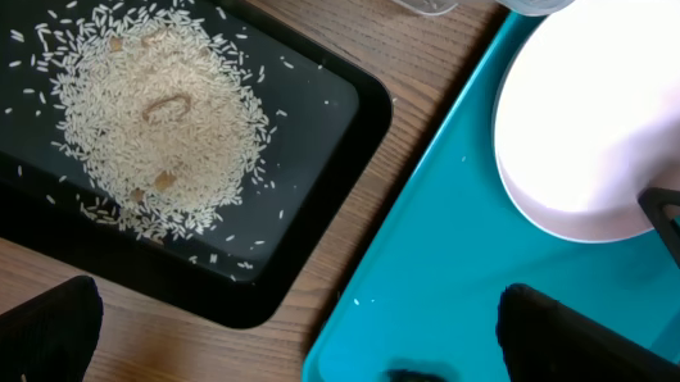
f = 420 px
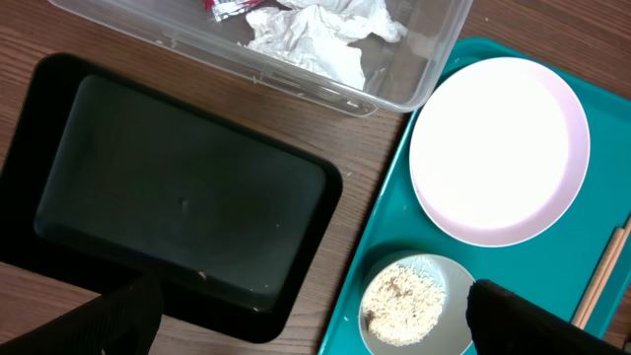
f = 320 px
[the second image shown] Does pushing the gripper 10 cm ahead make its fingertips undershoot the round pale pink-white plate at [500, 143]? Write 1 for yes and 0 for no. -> 1
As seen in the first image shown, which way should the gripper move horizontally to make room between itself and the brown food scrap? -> right
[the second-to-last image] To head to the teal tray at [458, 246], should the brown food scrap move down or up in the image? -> down
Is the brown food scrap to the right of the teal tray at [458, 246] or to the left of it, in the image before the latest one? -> left
